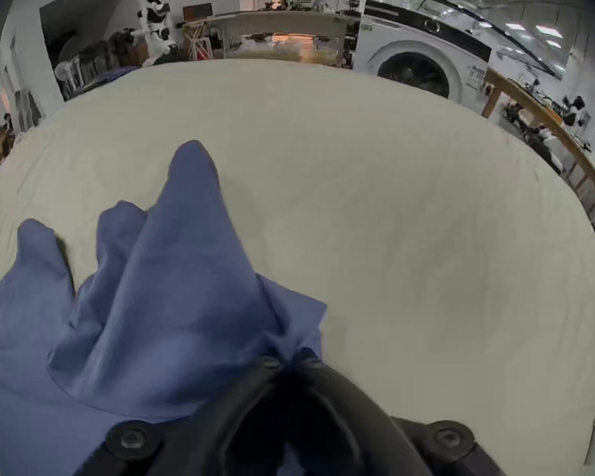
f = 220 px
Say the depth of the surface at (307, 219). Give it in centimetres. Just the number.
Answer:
15.9
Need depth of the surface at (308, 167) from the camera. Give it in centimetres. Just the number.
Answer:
19.0
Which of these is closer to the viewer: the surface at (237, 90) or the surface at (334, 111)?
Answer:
surface at (334, 111)
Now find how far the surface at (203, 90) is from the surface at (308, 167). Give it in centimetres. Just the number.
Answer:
29.6
